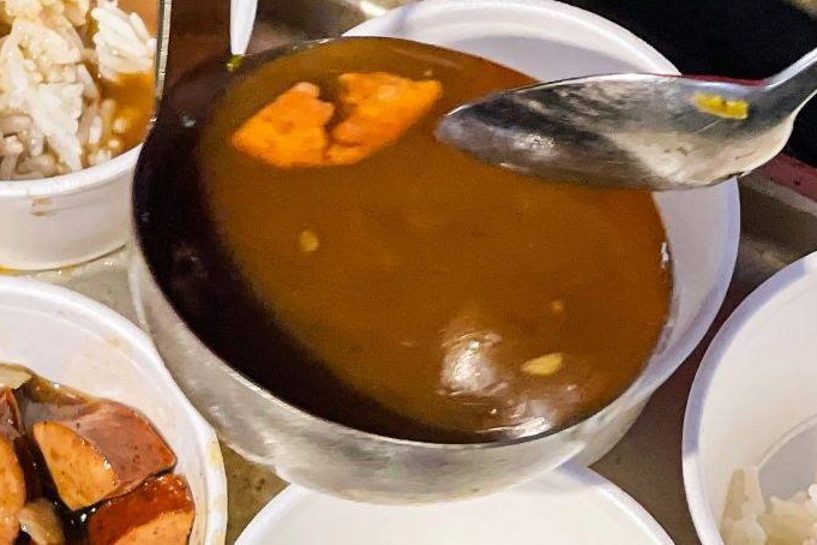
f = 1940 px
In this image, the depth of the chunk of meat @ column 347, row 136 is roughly 13 in.
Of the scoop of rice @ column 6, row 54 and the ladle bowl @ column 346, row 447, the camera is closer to the ladle bowl.
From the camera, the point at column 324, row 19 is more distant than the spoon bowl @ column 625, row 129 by 4 in.
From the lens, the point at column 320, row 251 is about 13 in away.
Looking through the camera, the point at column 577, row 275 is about 13 in away.
